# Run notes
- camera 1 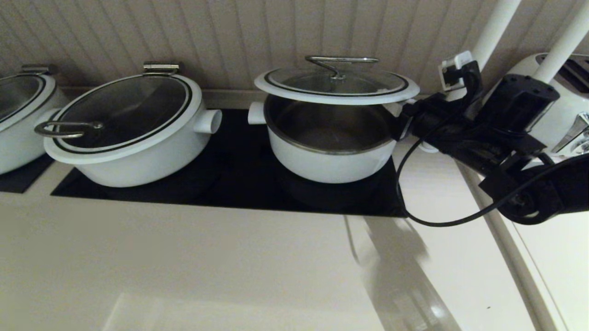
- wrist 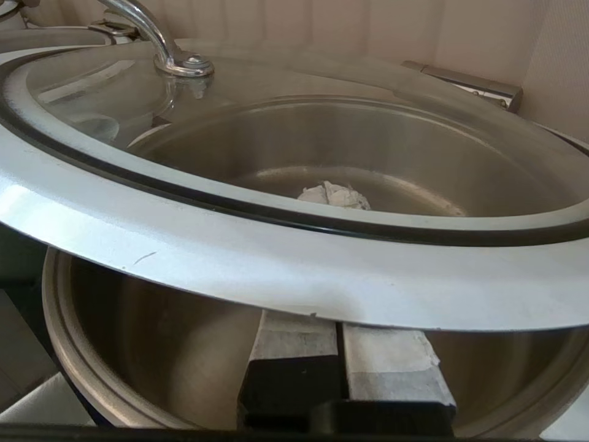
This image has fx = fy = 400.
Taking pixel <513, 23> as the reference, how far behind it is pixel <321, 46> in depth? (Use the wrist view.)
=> Around 13.1 cm, I think.
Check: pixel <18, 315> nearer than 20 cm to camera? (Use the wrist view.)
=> no
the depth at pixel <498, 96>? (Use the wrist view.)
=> The camera is 31.5 cm from pixel <498, 96>.
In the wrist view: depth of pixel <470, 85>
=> Somewhere near 33.2 cm.
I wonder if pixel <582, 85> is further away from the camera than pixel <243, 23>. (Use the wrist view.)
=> no
